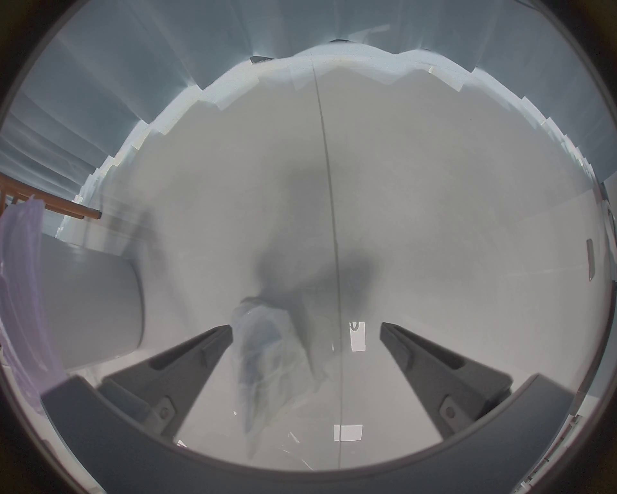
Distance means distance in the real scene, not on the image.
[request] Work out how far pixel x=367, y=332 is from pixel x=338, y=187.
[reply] 0.149 m
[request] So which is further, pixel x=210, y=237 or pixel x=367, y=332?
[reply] pixel x=210, y=237
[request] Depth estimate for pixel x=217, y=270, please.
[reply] 0.177 m
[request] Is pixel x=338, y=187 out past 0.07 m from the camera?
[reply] yes
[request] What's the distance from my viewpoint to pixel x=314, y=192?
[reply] 0.173 m
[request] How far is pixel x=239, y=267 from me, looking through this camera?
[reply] 0.172 m
